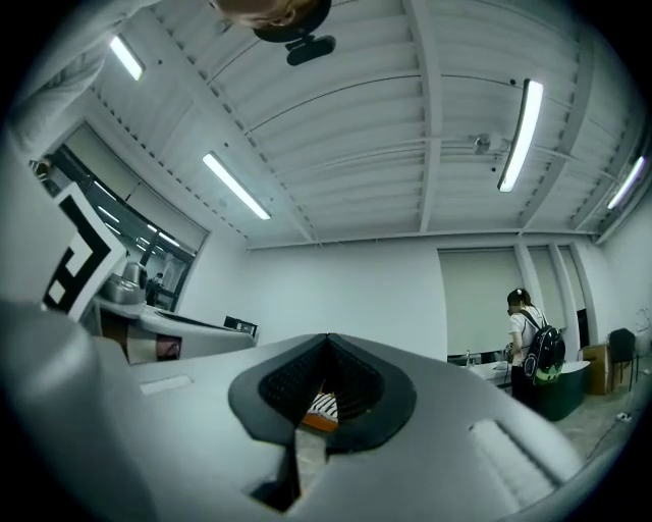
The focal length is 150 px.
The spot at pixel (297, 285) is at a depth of 260.9 cm.
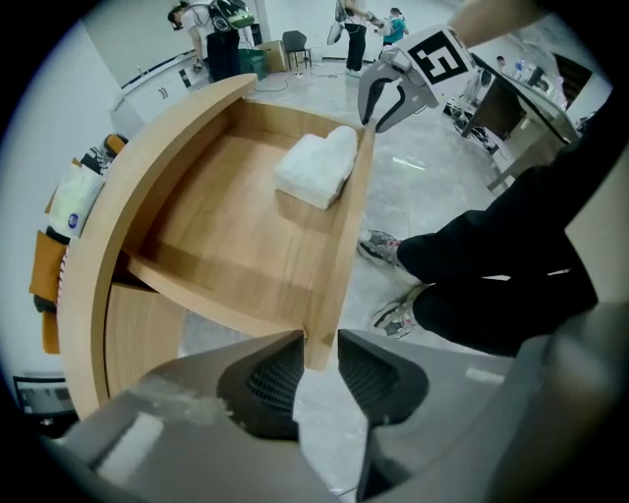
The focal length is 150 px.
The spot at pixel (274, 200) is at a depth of 20.5 cm.
